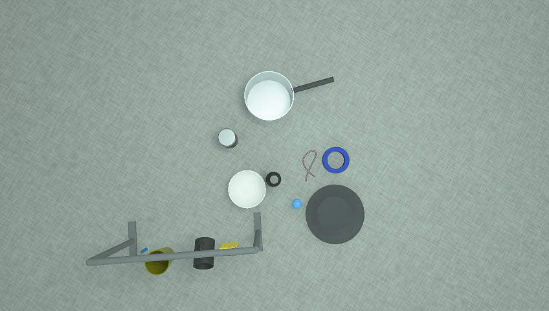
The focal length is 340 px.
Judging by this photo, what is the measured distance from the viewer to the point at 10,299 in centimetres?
139.1

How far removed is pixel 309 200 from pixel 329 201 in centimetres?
9.0

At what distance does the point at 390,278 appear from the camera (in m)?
1.44

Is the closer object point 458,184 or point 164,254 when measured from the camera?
point 164,254

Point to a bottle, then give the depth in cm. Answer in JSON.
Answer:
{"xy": [273, 179], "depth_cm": 121.8}

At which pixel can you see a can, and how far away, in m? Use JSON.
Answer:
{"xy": [228, 138], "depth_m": 1.343}

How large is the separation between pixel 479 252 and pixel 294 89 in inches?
41.72

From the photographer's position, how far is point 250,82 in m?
1.37

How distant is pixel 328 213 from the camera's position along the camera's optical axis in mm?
1442

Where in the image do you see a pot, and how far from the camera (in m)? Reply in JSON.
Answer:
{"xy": [273, 96], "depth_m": 1.465}

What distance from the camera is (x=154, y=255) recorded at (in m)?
1.06

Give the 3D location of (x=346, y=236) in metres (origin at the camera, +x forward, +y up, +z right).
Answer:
(1.428, -0.342, 0.306)

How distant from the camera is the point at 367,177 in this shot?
145.9cm

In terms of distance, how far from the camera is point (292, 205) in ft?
4.64

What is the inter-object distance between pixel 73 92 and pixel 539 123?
6.714 feet

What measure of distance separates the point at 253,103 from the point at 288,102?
0.15 meters

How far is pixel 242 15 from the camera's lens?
1.49m

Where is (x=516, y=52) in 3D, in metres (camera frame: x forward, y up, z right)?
(1.510, 0.460, 1.088)

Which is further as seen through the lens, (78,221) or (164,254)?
(78,221)
